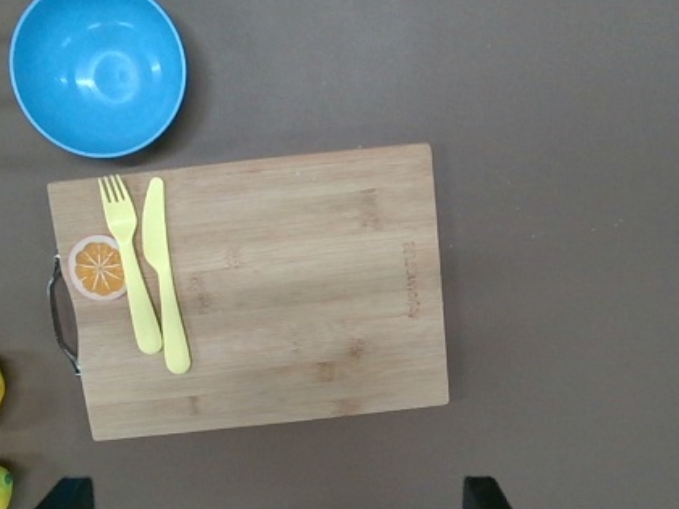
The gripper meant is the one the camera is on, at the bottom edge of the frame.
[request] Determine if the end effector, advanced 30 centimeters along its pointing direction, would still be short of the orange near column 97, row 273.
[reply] yes
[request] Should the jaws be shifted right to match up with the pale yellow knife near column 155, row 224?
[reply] no
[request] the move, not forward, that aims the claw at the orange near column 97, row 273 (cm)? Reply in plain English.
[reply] For a straight-on approach to the orange near column 97, row 273, shift the end effector 18.2 centimeters left and 1.3 centimeters up.
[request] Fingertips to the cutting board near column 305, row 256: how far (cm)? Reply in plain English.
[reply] The distance from the fingertips to the cutting board near column 305, row 256 is 38.6 centimeters.
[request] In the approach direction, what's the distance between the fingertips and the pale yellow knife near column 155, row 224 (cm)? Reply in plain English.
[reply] The forward offset of the pale yellow knife near column 155, row 224 from the gripper's fingertips along the tool axis is 37.6 centimeters.
